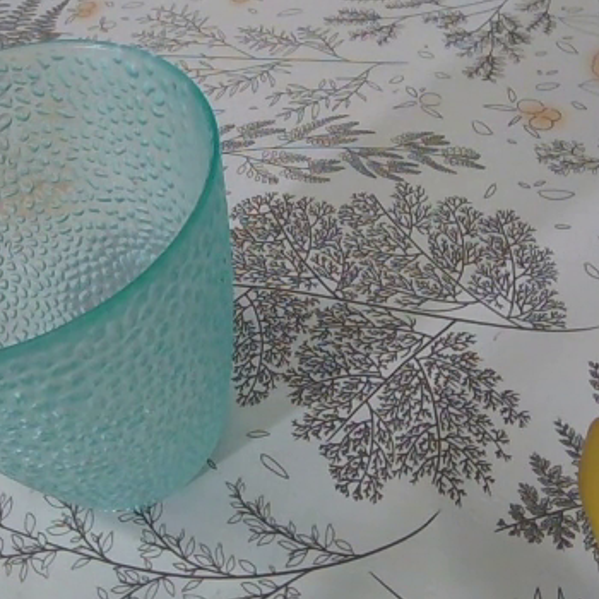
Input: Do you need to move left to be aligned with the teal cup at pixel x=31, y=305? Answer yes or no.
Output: Yes
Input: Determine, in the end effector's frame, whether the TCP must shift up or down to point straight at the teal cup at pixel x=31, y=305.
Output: Down
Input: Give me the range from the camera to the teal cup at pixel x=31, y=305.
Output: Approximately 17.7 centimetres
